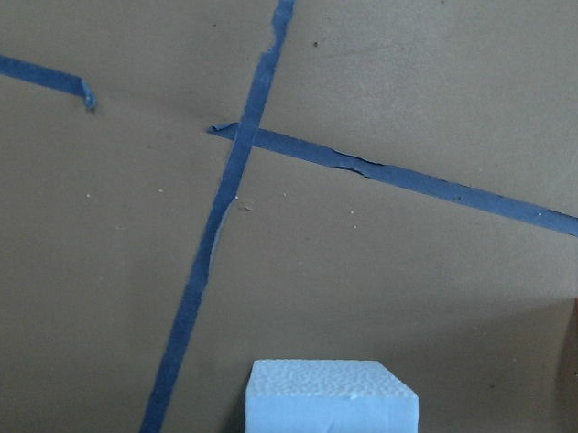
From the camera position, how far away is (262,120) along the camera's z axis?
21.6 centimetres

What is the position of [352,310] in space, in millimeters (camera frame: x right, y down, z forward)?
(31, 46, 205)

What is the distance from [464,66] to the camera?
0.22 meters

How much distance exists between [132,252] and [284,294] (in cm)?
7.7

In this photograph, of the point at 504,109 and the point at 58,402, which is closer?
the point at 58,402

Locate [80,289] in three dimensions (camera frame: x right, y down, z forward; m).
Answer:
(-0.100, 0.035, 0.204)

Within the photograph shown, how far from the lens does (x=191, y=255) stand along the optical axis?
207 millimetres

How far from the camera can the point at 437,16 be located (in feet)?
0.74

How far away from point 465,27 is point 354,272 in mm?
144

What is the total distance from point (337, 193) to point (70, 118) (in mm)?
141

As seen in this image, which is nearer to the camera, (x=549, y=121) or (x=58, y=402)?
(x=58, y=402)

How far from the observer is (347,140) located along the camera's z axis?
0.708 feet

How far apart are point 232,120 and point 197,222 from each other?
2.17 inches

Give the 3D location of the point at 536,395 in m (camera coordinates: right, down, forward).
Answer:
(0.118, 0.085, 0.202)

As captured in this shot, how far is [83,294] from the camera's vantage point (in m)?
0.20

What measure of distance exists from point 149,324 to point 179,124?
10.0 cm

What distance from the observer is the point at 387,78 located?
22.0 cm

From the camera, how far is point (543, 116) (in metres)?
0.22

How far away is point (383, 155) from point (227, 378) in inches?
5.24

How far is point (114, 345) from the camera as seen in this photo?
201 millimetres
